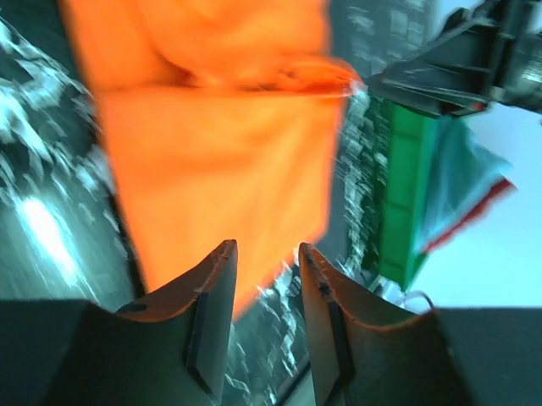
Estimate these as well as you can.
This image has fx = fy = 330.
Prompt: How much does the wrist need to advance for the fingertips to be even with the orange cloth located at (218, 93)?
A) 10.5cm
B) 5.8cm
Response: A) 10.5cm

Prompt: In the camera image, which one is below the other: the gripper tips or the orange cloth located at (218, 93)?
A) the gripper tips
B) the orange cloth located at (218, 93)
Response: A) the gripper tips

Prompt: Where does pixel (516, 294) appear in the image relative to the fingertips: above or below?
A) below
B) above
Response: A) below

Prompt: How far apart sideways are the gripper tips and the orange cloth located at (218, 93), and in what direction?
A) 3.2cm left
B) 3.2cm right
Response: A) 3.2cm left

